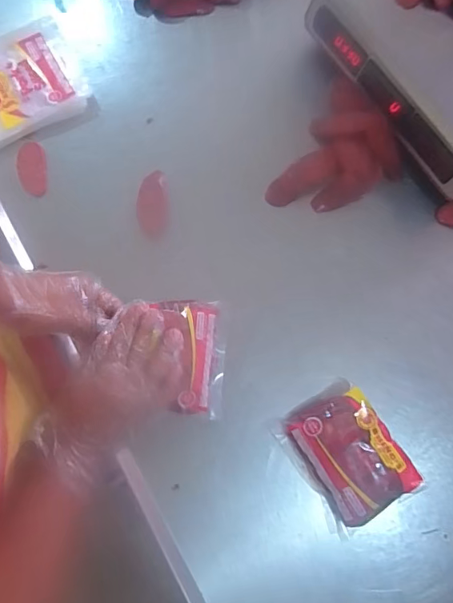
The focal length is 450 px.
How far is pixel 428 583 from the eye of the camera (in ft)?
1.786

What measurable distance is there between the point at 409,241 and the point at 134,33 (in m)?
0.521

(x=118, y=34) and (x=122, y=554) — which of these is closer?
(x=118, y=34)

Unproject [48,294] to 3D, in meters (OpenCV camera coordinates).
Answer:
(-0.202, -0.008, 0.497)

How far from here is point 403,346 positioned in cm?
60.5

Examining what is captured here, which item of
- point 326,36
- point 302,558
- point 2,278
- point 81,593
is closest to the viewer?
point 2,278

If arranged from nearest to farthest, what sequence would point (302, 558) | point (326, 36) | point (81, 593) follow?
point (302, 558), point (326, 36), point (81, 593)

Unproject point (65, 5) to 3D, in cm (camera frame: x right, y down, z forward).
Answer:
(-25.6, -47.1, 68.5)

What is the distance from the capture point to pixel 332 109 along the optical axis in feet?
2.096

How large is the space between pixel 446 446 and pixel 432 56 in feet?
1.622

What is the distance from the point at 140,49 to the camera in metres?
0.678

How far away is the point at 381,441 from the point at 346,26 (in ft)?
1.783

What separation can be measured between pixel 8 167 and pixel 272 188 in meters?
0.384

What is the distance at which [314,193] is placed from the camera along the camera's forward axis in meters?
0.635

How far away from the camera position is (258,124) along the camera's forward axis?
25.61 inches

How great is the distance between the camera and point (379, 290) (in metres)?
0.621

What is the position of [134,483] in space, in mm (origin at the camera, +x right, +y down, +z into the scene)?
(-110, 214, 532)

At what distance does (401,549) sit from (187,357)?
0.335 metres

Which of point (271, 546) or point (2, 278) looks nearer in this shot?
point (2, 278)

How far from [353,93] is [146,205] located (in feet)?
1.085

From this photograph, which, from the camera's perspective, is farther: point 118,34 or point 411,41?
point 118,34

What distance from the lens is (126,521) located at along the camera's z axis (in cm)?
133.8

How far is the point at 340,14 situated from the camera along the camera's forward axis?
613 millimetres
